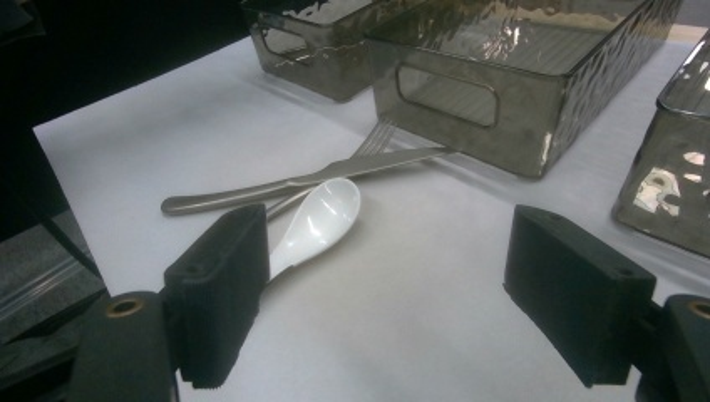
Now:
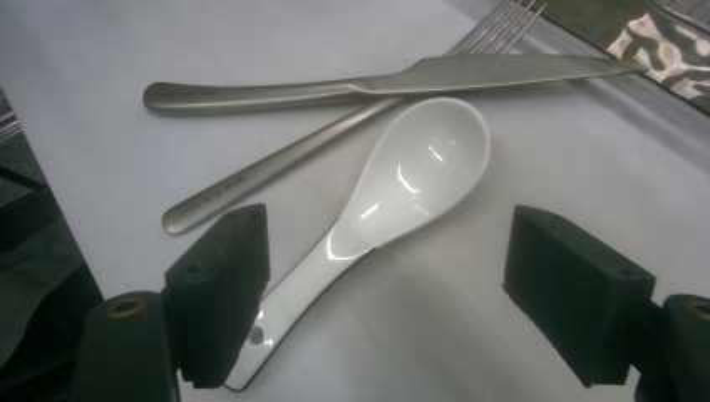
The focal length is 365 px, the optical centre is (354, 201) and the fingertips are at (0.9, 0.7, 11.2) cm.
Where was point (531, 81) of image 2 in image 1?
[397, 164]
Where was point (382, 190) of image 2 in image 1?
[299, 233]
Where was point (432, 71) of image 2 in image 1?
[337, 167]
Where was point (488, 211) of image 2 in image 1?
[371, 241]
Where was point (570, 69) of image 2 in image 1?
[421, 155]
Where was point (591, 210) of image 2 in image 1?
[436, 232]
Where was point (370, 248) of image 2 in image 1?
[289, 265]
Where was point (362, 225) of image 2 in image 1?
[286, 253]
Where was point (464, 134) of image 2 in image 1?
[347, 196]
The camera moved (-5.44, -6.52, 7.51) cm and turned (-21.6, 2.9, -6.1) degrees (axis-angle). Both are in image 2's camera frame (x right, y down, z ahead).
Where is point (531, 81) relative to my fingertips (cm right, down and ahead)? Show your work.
In image 1: (397, 164)
Lens distortion: small
Without the rotation = (397, 164) rotated by (21.6, -2.9, 6.1) degrees = (394, 17)
Disparity in x = 394 - 531 = -137 px
Pixels from centre = 394 - 354 = 40 px
Depth = (focal length * move right - pixels from centre * move ahead) / disparity = (365 * (-5.44) - 40 * 7.51) / (-137) = (-1985.6 - 300.4) / (-137) = -2286 / (-137) = 16.7 cm
Right of the camera = (x - centre x) * depth / focal length = (531 - 354) * 16.7 / 365 = 8.1 cm
Down from the camera = (y - centre y) * depth / focal length = (81 - 201) * 16.7 / 365 = -5.5 cm
From the fingertips = (right, down, depth) - fingertips = (8.1, -5.5, 16.7) - (0.9, 0.7, 11.2) = (7.2, -6.2, 5.5) cm
If I closed now, would that point be between the fingertips? no
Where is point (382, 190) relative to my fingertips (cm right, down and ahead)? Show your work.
In image 1: (299, 233)
Lens distortion: small
Without the rotation = (299, 233) rotated by (21.6, -2.9, 6.1) degrees = (281, 85)
Disparity in y = 85 - 190 = -105 px
Pixels from centre = 85 - 201 = -116 px
Depth = (focal length * move down - pixels from centre * move ahead) / disparity = (365 * (-6.52) - (-116) * 7.51) / (-105) = (-2379.8 - (-871.16)) / (-105) = -1508.64 / (-105) = 14.4 cm
Right of the camera = (x - centre x) * depth / focal length = (382 - 354) * 14.4 / 365 = 1.1 cm
Down from the camera = (y - centre y) * depth / focal length = (190 - 201) * 14.4 / 365 = -0.4 cm
From the fingertips = (right, down, depth) - fingertips = (1.1, -0.4, 14.4) - (0.9, 0.7, 11.2) = (0.2, -1.1, 3.2) cm
If I closed now, would that point be between the fingertips? no
